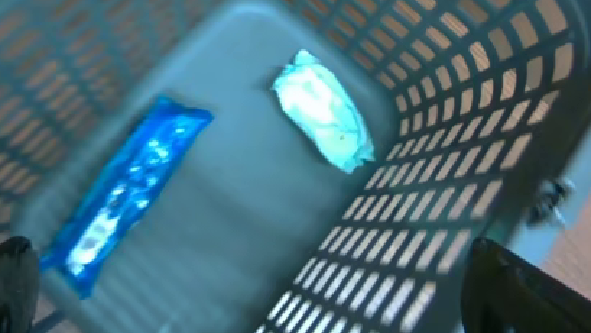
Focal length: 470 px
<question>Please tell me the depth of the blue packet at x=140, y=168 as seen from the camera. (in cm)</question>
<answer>Roughly 41.4 centimeters</answer>
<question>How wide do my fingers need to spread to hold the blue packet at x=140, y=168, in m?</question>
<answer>Roughly 0.051 meters</answer>
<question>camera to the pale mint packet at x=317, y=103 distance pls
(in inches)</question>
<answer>Roughly 17.8 inches</answer>
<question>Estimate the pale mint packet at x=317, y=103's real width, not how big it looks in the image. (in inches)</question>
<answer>Roughly 2.2 inches</answer>
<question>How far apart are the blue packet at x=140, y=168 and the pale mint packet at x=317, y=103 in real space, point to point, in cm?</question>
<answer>Roughly 17.6 centimeters</answer>
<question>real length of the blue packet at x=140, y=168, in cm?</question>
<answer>Roughly 17.5 centimeters</answer>
